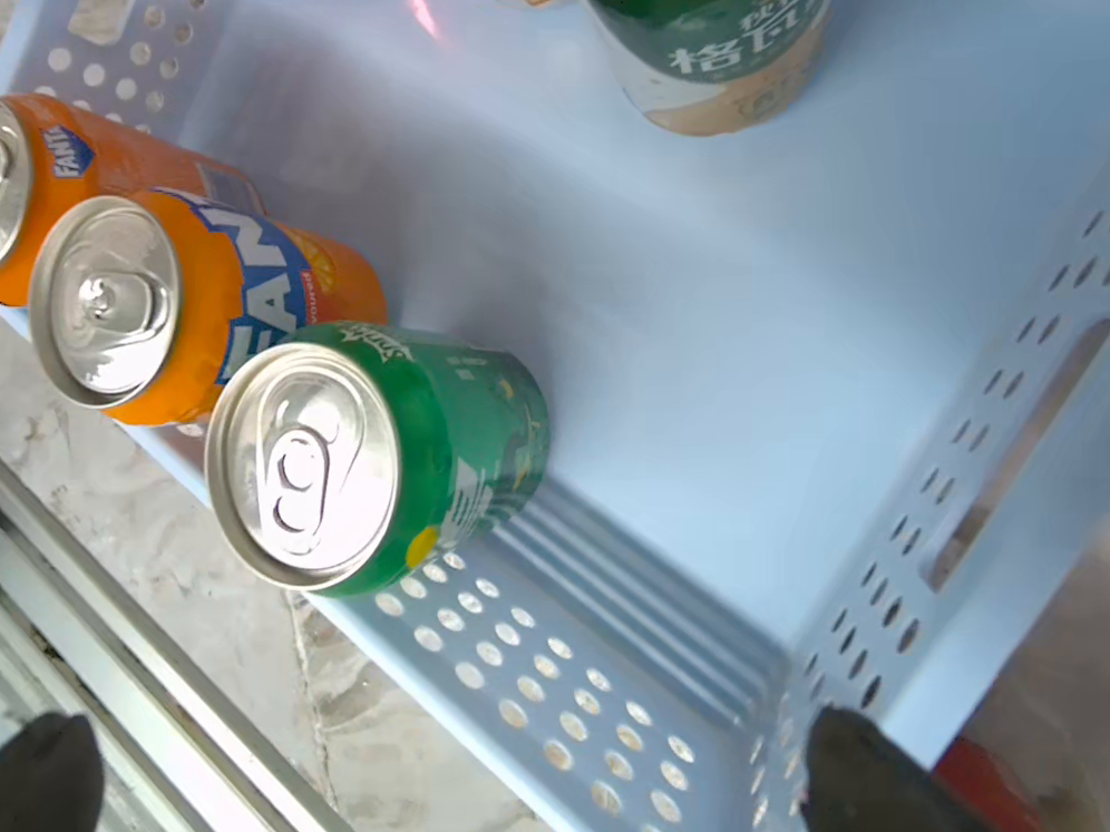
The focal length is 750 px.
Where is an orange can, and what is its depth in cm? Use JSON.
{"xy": [173, 282], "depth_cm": 19.5}
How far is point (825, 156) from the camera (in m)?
0.239
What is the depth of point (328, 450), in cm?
17.6
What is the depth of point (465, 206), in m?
0.288
